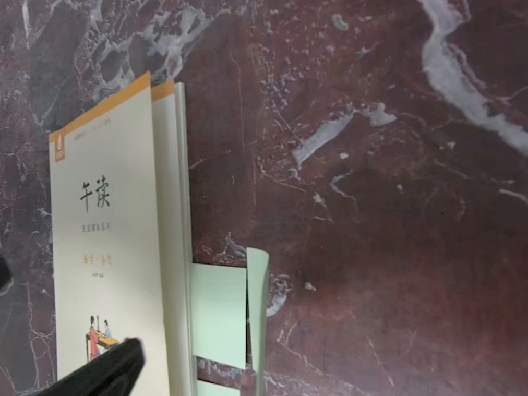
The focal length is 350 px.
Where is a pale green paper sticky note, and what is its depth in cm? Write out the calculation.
Position in the image: (217, 283)
Endpoints: (218, 266), (218, 361)
Apparent span = 361 - 266 = 95 px
Real span: about 5.2 cm
Distance = focal length * real span / apparent span = 350 * 5.2 / 95 = 19.2 cm
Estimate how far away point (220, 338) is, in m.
0.20
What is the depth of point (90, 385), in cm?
11.8
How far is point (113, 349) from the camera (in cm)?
13.2
